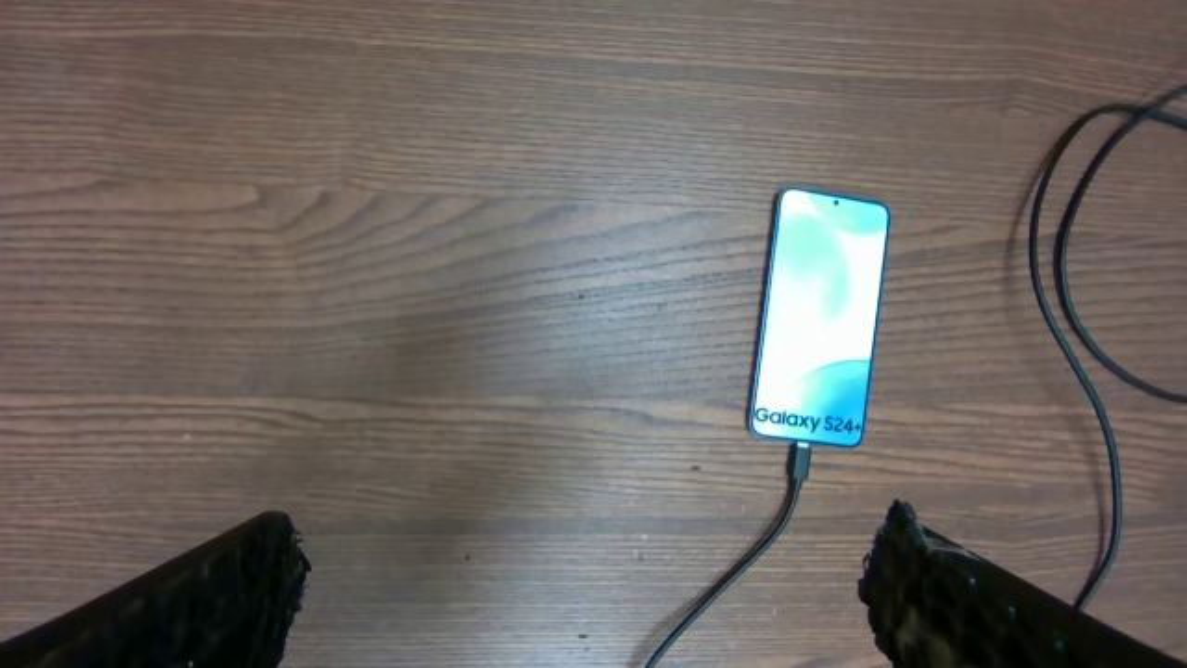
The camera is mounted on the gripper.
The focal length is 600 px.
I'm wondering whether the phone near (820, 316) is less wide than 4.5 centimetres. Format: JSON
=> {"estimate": false}
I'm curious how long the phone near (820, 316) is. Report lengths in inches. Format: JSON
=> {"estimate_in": 6.2}
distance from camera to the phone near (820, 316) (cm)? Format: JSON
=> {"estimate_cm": 38.2}
